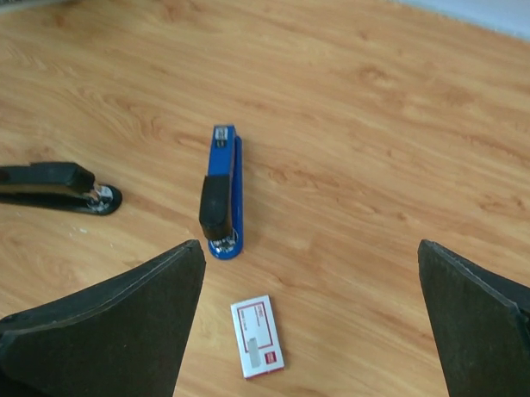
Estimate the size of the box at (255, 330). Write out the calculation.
True size ~ 6.9 cm
Edges: (248, 300), (265, 373)
Size in the image = sqrt((265 - 248)**2 + (373 - 300)**2) = 75 px
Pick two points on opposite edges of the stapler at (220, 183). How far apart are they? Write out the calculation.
True size ~ 14.8 cm
Edges: (219, 126), (222, 258)
Size in the image = sqrt((222 - 219)**2 + (258 - 126)**2) = 132 px
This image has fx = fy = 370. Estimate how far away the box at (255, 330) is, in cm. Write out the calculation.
Depth = focal length * true size / size in the image = 370 * 6.9 / 75 = 34.0 cm
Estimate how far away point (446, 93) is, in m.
0.490
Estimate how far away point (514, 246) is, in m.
0.406
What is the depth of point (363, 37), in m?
0.529
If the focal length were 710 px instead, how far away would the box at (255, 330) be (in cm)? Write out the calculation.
Depth = focal length * true size / size in the image = 710 * 6.9 / 75 = 65.3 cm
